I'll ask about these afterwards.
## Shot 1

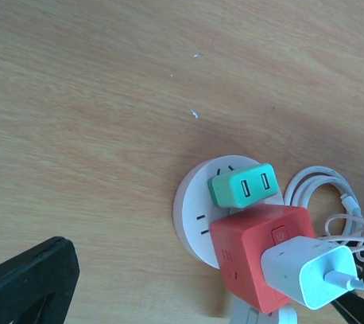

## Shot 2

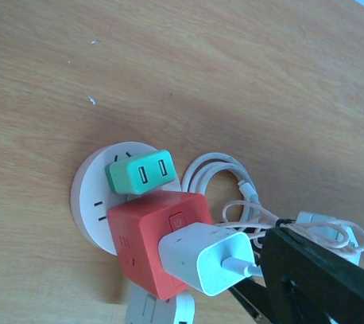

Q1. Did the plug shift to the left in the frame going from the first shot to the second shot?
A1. yes

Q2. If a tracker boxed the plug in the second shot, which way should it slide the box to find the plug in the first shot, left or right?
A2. right

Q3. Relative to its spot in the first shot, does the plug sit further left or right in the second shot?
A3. left

